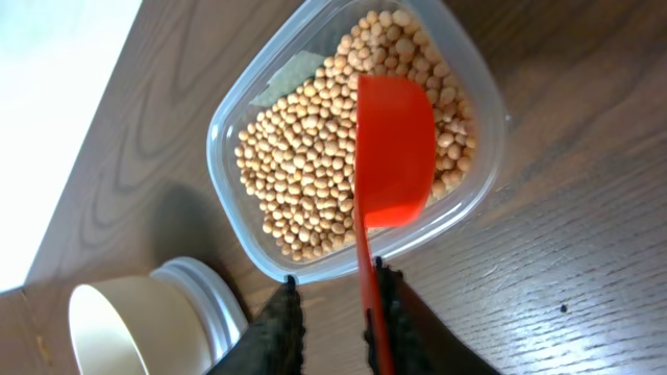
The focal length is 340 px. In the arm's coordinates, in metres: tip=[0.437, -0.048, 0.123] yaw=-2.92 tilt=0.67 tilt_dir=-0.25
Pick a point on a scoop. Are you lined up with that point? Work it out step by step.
Scoop: pixel (394, 165)
Going straight down, the gripper lands at: (418, 247)
Offset right in the picture ≈ -0.001 m
Offset up in the picture ≈ 0.038 m
Picture right, in the arm's axes = (cos(yaw), sin(yaw)) = (cos(-2.92), sin(-2.92)) = (-0.976, -0.220)
Picture up, in the arm's axes = (-sin(yaw), cos(yaw)) = (0.220, -0.976)
Move = offset right × picture right + offset up × picture up = -0.001 × (-0.976, -0.220) + 0.038 × (0.220, -0.976) = (0.009, -0.037) m
Target = tip + move = (0.437, -0.048) + (0.009, -0.037) = (0.446, -0.085) m
Distance to move = √(0.009² + (-0.037)²) = 0.038 m
Lined up (within 0.02 m)? 0.038 ≥ 0.02, so no
